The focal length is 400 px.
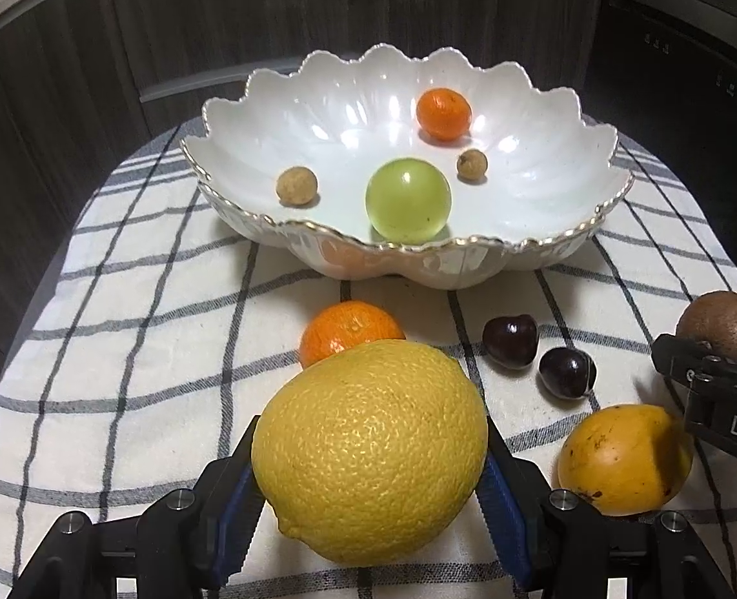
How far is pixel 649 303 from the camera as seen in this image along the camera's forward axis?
0.21m

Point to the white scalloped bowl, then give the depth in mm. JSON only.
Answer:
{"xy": [557, 174], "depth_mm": 261}

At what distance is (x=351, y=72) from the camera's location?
323mm

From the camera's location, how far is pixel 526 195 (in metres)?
0.27

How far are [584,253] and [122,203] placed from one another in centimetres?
37.0

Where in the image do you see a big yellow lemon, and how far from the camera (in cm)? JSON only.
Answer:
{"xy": [370, 452], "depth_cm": 7.2}

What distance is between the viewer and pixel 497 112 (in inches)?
12.24

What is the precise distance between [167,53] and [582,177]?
0.82m

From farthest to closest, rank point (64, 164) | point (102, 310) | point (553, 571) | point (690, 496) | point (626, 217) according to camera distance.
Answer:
point (64, 164) > point (626, 217) > point (102, 310) > point (690, 496) > point (553, 571)

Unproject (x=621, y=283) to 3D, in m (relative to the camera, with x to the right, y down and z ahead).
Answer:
(0.167, -0.013, 0.224)

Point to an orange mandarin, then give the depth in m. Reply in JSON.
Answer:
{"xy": [350, 326], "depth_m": 0.163}

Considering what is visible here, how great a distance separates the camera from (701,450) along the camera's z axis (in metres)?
0.15

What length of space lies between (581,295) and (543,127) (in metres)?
0.15

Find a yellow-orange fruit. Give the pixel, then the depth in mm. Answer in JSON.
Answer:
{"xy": [621, 458], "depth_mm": 118}

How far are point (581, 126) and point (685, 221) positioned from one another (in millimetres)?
142

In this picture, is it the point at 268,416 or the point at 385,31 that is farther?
the point at 385,31

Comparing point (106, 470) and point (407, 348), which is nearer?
point (407, 348)

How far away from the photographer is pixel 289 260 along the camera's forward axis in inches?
9.45

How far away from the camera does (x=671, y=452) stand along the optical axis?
117 millimetres

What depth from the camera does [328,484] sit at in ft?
0.23

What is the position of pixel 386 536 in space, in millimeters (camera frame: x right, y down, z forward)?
(4, 47, 70)

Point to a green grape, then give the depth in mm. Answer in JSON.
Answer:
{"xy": [408, 200], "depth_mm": 202}
